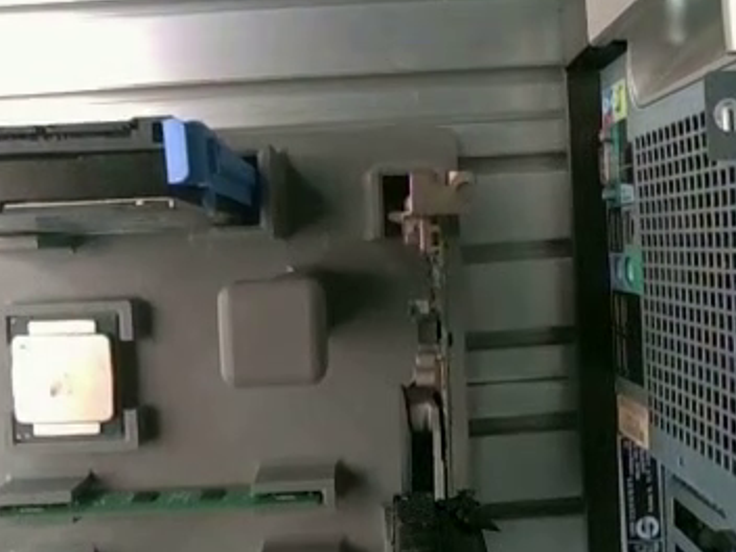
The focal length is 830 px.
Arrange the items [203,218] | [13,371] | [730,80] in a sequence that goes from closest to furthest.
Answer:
[730,80], [203,218], [13,371]

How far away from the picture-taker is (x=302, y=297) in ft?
0.748

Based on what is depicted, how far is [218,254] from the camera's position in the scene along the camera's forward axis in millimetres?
366

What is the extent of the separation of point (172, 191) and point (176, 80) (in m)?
0.170

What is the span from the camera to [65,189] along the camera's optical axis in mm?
216

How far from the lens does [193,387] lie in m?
0.368

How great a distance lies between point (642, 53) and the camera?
0.986 feet

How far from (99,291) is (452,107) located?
177 mm

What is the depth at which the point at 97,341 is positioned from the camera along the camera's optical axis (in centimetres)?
35.2

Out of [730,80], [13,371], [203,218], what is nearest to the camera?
[730,80]

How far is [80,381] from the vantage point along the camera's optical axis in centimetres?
35.3

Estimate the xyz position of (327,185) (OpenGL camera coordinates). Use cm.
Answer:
(-1.8, 4.0, -36.8)

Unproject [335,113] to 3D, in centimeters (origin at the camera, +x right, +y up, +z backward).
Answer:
(-1.4, 7.3, -37.0)

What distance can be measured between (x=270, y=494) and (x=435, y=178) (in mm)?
178

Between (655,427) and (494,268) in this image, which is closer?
(655,427)

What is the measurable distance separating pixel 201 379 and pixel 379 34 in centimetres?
17.3

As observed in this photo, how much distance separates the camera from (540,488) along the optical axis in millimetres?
375

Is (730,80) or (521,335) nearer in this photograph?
(730,80)

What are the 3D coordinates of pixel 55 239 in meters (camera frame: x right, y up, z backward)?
(-0.128, 0.015, -0.342)

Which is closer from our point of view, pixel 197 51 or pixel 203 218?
pixel 203 218

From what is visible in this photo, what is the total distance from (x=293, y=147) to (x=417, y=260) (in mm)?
74

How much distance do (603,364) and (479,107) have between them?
0.127 metres

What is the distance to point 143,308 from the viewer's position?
1.202ft
